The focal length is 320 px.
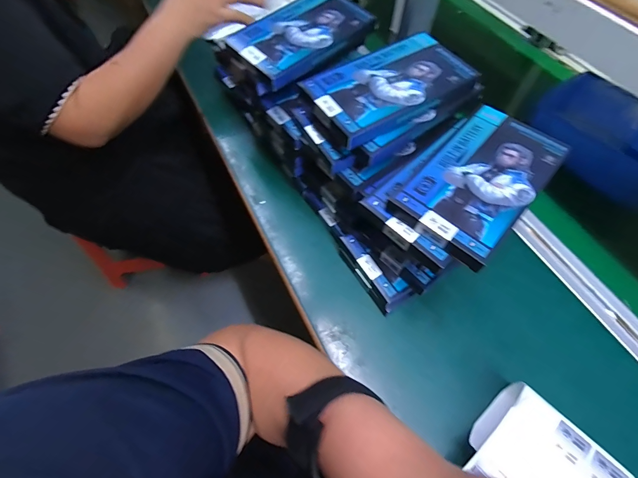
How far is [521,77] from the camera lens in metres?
0.663

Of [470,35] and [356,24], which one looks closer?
[356,24]

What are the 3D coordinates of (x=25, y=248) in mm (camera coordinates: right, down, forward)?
(-1168, 37, 1279)

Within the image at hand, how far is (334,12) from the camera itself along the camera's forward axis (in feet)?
1.290

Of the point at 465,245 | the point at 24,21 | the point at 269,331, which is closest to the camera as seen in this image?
the point at 465,245

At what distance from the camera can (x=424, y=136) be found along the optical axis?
355 millimetres

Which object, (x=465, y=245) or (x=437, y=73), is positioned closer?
(x=465, y=245)

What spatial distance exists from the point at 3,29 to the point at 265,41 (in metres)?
0.300

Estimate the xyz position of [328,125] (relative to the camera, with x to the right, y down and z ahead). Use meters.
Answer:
(0.010, -0.112, 0.317)

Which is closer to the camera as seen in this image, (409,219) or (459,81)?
(409,219)

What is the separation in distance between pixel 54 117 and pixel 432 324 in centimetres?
57.3

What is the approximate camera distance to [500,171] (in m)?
0.294

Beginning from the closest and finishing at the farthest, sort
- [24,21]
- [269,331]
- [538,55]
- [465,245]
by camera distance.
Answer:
[465,245] → [269,331] → [24,21] → [538,55]

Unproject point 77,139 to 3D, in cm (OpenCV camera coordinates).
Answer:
(-36.1, -15.0, 48.1)

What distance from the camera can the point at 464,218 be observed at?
0.890ft

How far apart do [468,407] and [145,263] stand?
102.9 cm

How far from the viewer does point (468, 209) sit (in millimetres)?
275

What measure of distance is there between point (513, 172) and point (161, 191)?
78.6cm

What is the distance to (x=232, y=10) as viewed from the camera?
1.618 feet

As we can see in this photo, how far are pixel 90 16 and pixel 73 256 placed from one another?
40.78 inches

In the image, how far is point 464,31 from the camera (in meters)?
0.636

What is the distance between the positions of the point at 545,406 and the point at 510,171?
0.213m

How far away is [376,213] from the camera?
29.9 centimetres
